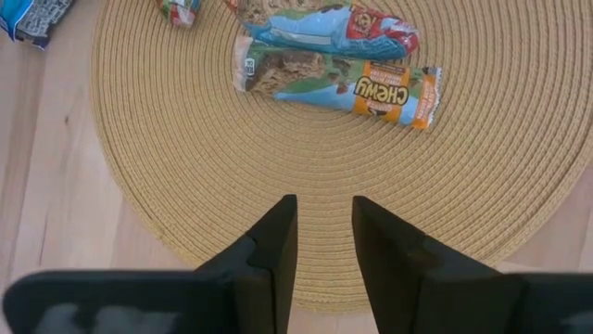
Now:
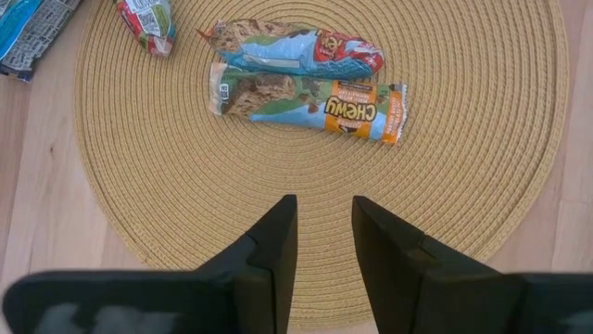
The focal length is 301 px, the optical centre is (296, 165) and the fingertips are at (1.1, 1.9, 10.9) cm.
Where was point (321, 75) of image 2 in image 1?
[352, 54]
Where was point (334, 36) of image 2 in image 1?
[367, 13]
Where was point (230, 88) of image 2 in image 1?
[256, 63]
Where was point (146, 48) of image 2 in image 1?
[168, 18]
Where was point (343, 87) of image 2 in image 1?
[375, 68]
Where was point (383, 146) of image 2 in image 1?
[411, 131]
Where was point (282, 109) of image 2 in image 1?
[309, 89]
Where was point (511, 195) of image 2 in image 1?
[543, 188]
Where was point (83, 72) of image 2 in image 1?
[101, 41]
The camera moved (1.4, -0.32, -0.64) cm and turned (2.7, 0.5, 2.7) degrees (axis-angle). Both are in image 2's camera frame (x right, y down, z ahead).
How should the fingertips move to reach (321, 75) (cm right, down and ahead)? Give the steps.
Same point in image 1: (352, 54)
Lens distortion: small
With the camera's turn undone = (352, 54) rotated by (-2.7, -0.5, -2.7) degrees = (344, 68)
Shift in x = 344 - 321 = 23 px
Pixels from centre = 344 - 296 = 48 px
Depth = (focal length * move right - pixels from centre * move ahead) / shift = (301 * 1.4 - 48 * (-0.64)) / 23 = (421.4 - (-30.72)) / 23 = 452.12 / 23 = 19.7 cm
Right of the camera = (x - centre x) * depth / focal length = (321 - 296) * 19.7 / 301 = 1.6 cm
Down from the camera = (y - centre y) * depth / focal length = (75 - 165) * 19.7 / 301 = -5.9 cm
From the fingertips = (right, down, depth) - fingertips = (1.6, -5.9, 19.7) - (1.1, 1.9, 10.9) = (0.5, -7.8, 8.8) cm
Between the fingers? no
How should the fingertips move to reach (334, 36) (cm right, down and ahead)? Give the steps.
Same point in image 1: (367, 13)
Lens distortion: small
With the camera's turn undone = (367, 13) rotated by (-2.7, -0.5, -2.7) degrees = (356, 28)
Shift in x = 356 - 334 = 22 px
Pixels from centre = 356 - 296 = 60 px
Depth = (focal length * move right - pixels from centre * move ahead) / shift = (301 * 1.4 - 60 * (-0.64)) / 22 = (421.4 - (-38.4)) / 22 = 459.8 / 22 = 20.9 cm
Right of the camera = (x - centre x) * depth / focal length = (334 - 296) * 20.9 / 301 = 2.6 cm
Down from the camera = (y - centre y) * depth / focal length = (36 - 165) * 20.9 / 301 = -9.0 cm
From the fingertips = (right, down, depth) - fingertips = (2.6, -9.0, 20.9) - (1.1, 1.9, 10.9) = (1.5, -10.9, 10.0) cm
Between the fingers? no
